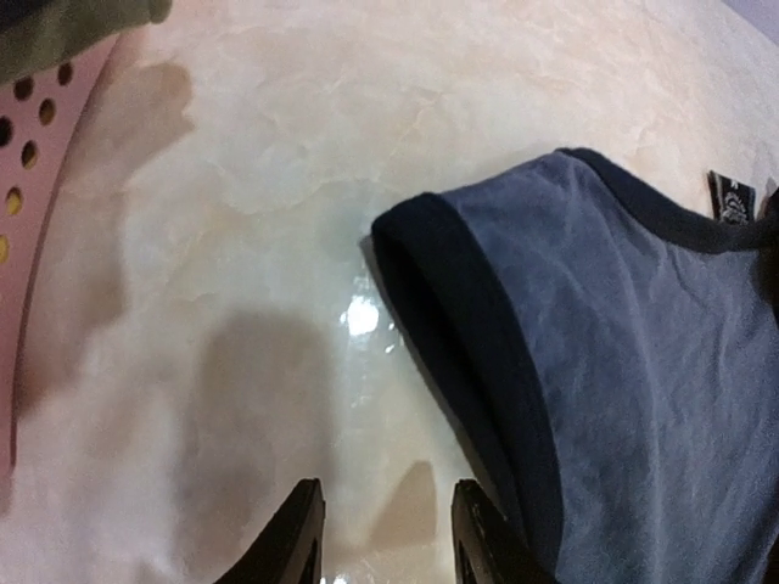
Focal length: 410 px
Q: Trimming one side off the image so that the small black label @ (x=734, y=197) is cut out, which side goes, the right or left?
A: Right.
Q: Compared with the left side of the image, does the right side show more or less of the cloth @ (x=590, y=323)?
A: More.
Q: Facing the same way as the lens, would the cloth @ (x=590, y=323) be off to your right or left?
A: Right.
Q: When adding a border on one side to centre the small black label @ (x=734, y=197), which side is left without a border, left or right?
A: Left.
